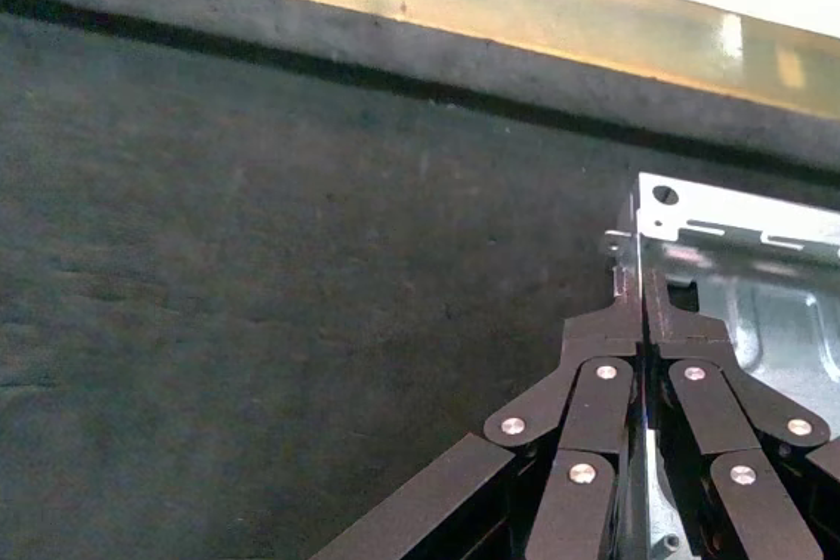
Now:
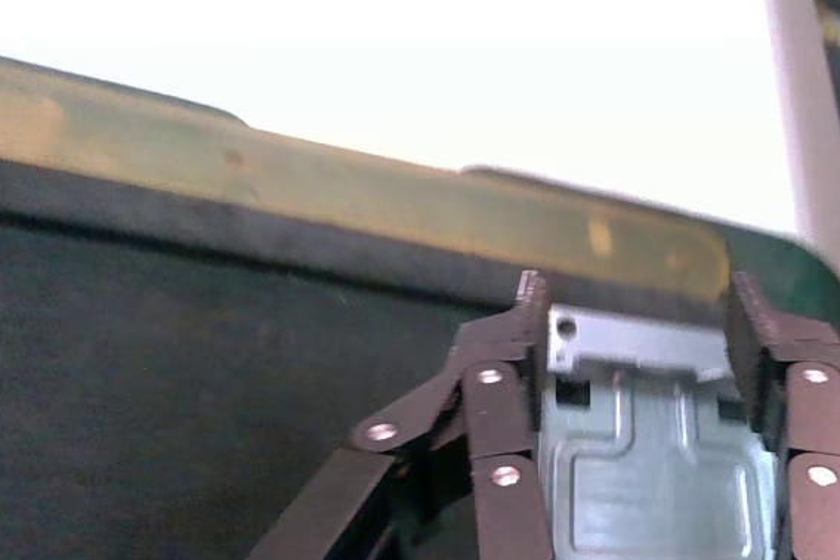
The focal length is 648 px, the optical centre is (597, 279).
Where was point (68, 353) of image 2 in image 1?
[222, 179]
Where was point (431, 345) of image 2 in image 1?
[610, 183]
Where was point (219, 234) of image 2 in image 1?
[369, 49]
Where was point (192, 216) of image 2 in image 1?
[339, 28]
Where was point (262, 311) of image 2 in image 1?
[422, 138]
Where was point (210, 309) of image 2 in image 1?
[366, 135]
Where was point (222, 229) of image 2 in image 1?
[372, 44]
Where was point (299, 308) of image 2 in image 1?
[462, 136]
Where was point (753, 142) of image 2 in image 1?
out of view
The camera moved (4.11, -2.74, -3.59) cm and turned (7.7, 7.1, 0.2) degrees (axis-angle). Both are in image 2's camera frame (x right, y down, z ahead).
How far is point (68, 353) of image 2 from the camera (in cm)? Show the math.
Match in image 1: (222, 179)
Lens distortion: small
With the camera's turn undone = (222, 179) rotated by (-7.7, -7.1, -0.2) degrees = (111, 264)
Parallax in y = 264 - 353 = -89 px
Pixels from centre = 264 - 279 = -15 px
Depth = (focal length * move down - pixels from centre * move ahead) / parallax = (648 * (-2.74) - (-15) * (-3.59)) / (-89) = (-1775.52 - 53.85) / (-89) = -1829.37 / (-89) = 20.6 cm
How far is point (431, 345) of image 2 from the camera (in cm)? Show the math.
Match in image 1: (610, 183)
Lens distortion: small
With the camera's turn undone = (610, 183) rotated by (-7.7, -7.1, -0.2) degrees = (529, 271)
Parallax in x = 529 - 431 = 98 px
Pixels from centre = 529 - 597 = -68 px
Depth = (focal length * move right - pixels from centre * move ahead) / parallax = (648 * 4.11 - (-68) * (-3.59)) / 98 = (2663.28 - 244.12) / 98 = 2419.16 / 98 = 24.7 cm
